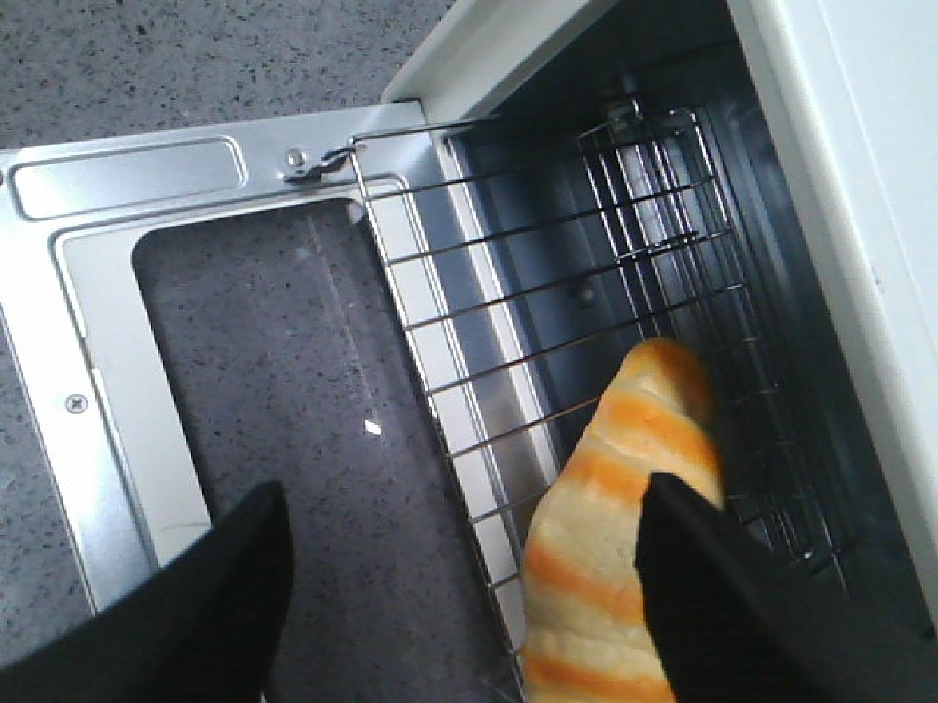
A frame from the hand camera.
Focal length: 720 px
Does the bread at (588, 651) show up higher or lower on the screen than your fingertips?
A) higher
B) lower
B
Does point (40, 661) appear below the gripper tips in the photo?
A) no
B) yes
B
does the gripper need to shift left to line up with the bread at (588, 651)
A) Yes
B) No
B
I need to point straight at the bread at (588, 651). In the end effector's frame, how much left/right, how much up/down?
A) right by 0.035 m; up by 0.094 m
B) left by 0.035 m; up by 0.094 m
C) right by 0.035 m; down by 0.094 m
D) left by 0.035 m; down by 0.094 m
C
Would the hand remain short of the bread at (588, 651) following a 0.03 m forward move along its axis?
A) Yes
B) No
A
